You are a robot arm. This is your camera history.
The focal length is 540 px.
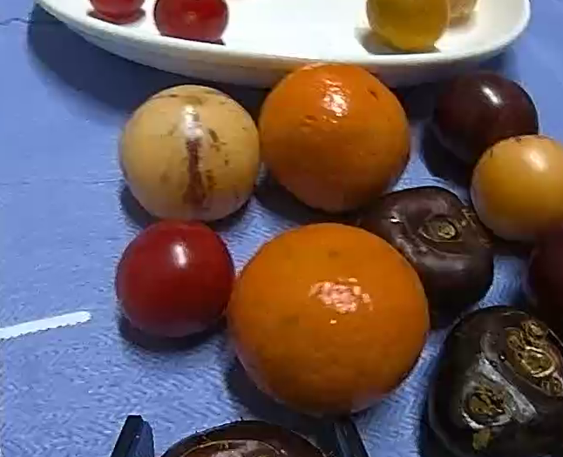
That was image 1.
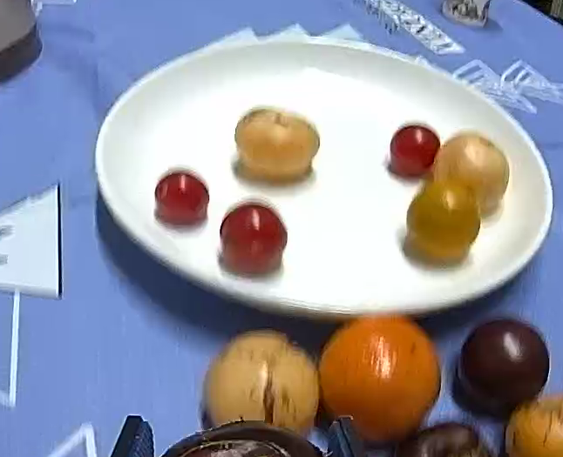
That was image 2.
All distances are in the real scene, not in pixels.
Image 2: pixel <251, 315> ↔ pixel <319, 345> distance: 1.4 inches
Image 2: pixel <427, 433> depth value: 7.2 inches
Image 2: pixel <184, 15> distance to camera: 20.8 inches
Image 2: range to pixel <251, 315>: 9.6 inches
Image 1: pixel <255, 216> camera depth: 6.7 inches
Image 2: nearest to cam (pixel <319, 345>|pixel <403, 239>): pixel <319, 345>
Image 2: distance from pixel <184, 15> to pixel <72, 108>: 8.2 inches
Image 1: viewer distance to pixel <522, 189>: 6.1 inches
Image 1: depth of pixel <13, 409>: 4.8 inches
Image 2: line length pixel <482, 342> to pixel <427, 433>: 1.8 inches
